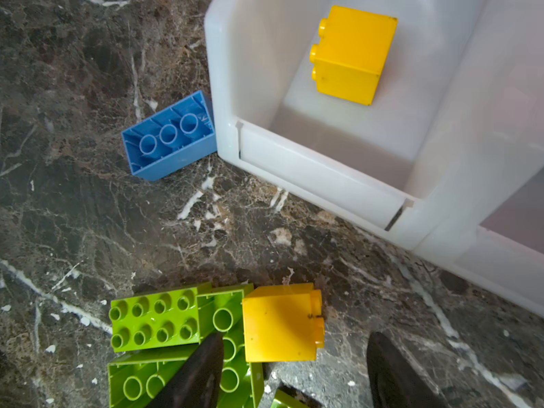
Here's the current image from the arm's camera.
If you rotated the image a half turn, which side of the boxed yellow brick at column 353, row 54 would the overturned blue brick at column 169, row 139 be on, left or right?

right

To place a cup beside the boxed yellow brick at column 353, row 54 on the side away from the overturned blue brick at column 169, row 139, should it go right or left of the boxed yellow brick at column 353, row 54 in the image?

right

